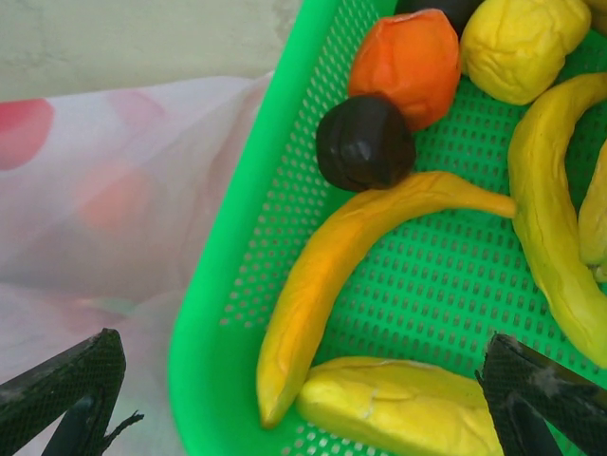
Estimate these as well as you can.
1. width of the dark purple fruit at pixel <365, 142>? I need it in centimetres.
6.1 centimetres
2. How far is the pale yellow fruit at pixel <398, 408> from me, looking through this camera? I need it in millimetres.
195 millimetres
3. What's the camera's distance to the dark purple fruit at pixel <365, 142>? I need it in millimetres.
215 millimetres
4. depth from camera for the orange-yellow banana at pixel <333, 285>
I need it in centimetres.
22.4 centimetres
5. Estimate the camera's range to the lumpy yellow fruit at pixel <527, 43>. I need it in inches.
8.6 inches
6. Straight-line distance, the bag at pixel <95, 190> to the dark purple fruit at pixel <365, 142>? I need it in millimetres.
171 millimetres
